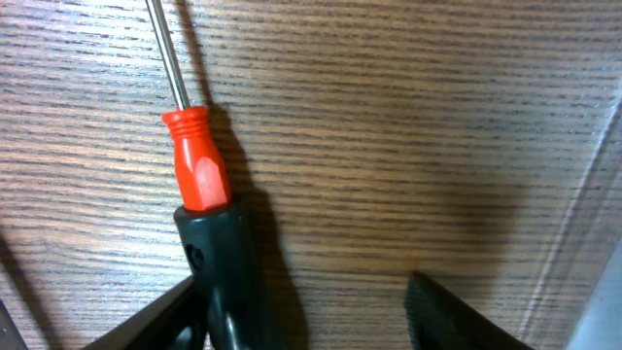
The screwdriver near (199, 175) appears at a camera distance of 7.4 cm.
Taking point (389, 127) as the reference, point (67, 323) is farther away by 2.0 cm.
Point (121, 23) sits 7.7 cm from the camera.
From where the picture was taken, point (375, 275) is about 9.7 cm away.
The direct distance between the screwdriver near (199, 175) and point (72, 286) works out to 6.6 cm.
From the viewpoint of this photo, point (72, 286) is 9.9 cm away.
The depth of point (308, 102) is 8.2 cm.
Looking through the camera, point (296, 103) is about 8.2 cm away.
